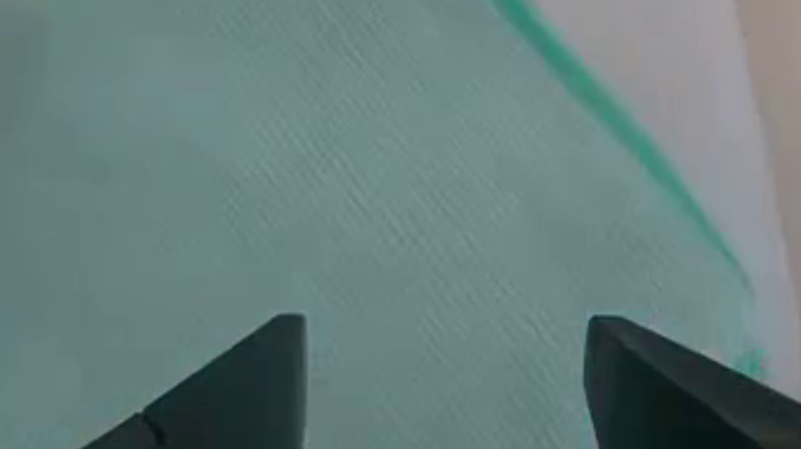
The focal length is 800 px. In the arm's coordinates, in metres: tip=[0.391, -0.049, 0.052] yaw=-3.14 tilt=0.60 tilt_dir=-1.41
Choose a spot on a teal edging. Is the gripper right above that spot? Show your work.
Teal edging: pixel (582, 84)
Going straight down, the gripper lands at: (453, 364)
Offset right in the picture ~ 0.030 m
Offset up in the picture ~ 0.062 m
Picture right, in the arm's axes = (cos(yaw), sin(yaw)) = (cos(-3.14), sin(-3.14)) = (-1.000, -0.002)
Picture up, in the arm's axes = (-sin(yaw), cos(yaw)) = (0.002, -1.000)
Move = offset right * picture right + offset up * picture up = 0.030 * (-1.000, -0.002) + 0.062 * (0.002, -1.000) = (-0.030, -0.062) m
Target = tip + move = (0.391, -0.049) + (-0.030, -0.062) = (0.361, -0.111) m
Length of the move = sqrt((-0.030)**2 + (-0.062)**2) = 0.069 m
Lined up (within 0.02 m)? 0.069 >= 0.02, so no
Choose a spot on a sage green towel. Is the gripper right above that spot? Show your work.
Sage green towel: pixel (262, 118)
Going straight down, the gripper lands at: (453, 364)
Offset right in the picture ~ -0.044 m
Offset up in the picture ~ 0.056 m
Picture right, in the arm's axes = (cos(yaw), sin(yaw)) = (cos(-3.14), sin(-3.14)) = (-1.000, -0.002)
Picture up, in the arm's axes = (-sin(yaw), cos(yaw)) = (0.002, -1.000)
Move = offset right * picture right + offset up * picture up = -0.044 * (-1.000, -0.002) + 0.056 * (0.002, -1.000) = (0.044, -0.056) m
Target = tip + move = (0.391, -0.049) + (0.044, -0.056) = (0.435, -0.105) m
Length of the move = sqrt(0.044**2 + (-0.056)**2) = 0.071 m
Lined up (within 0.02 m)? 0.071 >= 0.02, so no
